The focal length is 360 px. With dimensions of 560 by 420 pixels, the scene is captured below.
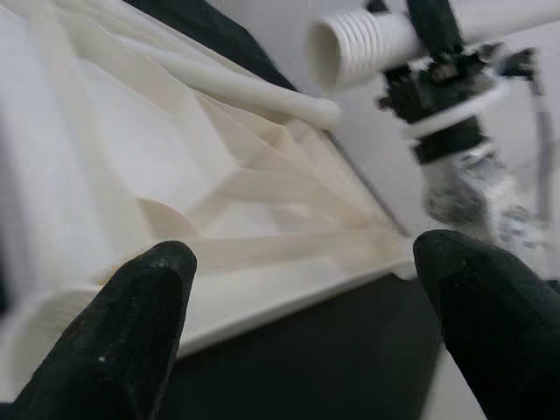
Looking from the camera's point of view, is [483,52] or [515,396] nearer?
[515,396]

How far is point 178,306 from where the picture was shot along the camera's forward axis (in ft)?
0.28

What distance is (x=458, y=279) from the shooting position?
0.253 feet

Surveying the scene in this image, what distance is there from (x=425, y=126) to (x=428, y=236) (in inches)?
7.80

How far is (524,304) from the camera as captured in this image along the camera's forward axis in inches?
2.49

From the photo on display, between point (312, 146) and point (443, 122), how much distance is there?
31.7 centimetres

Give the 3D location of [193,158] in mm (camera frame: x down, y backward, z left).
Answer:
(-47, -306, 76)

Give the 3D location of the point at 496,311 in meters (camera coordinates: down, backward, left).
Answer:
(0.018, -0.067, -0.040)

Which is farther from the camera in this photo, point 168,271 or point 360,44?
point 360,44

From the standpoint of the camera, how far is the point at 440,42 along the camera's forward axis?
0.25m

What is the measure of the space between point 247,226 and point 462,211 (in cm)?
17.9

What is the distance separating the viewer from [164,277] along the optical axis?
0.261 ft

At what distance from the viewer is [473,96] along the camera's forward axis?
10.33 inches

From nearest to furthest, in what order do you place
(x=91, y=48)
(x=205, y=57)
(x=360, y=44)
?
(x=360, y=44), (x=91, y=48), (x=205, y=57)

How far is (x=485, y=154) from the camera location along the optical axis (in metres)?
0.28

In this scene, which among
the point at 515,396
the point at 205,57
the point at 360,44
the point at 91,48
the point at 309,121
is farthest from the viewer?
the point at 309,121

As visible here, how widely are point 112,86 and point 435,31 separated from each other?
0.26 m

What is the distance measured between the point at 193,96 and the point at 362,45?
176mm

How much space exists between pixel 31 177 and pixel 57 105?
0.262 feet

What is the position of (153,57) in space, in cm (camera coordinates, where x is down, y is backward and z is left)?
(-14.8, -33.8, 12.3)

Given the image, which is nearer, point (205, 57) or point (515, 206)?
point (515, 206)

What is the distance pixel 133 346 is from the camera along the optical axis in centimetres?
6.5

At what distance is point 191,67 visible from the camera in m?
0.38
